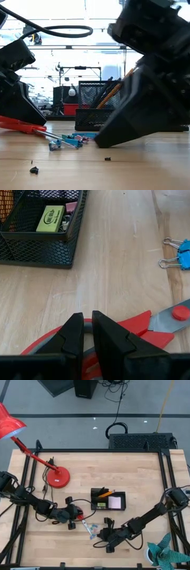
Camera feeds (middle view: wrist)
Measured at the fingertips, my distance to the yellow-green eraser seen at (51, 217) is 13 cm.
